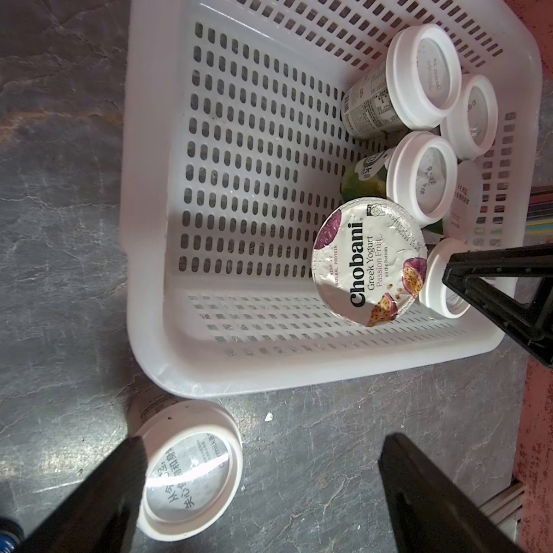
[request] What distance lies between the pale perforated plastic basket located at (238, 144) and the tips of the gripper?
[reply] 216 mm.
[request] In this wrist-cam shot, is the small round white-lidded yogurt cup located at (370, 250) on the left or the right side of the fingers?
[reply] Right.
[request] Along the approach axis only, how far from the fingertips to the small round white-lidded yogurt cup located at (370, 250)?
[reply] 165 mm.
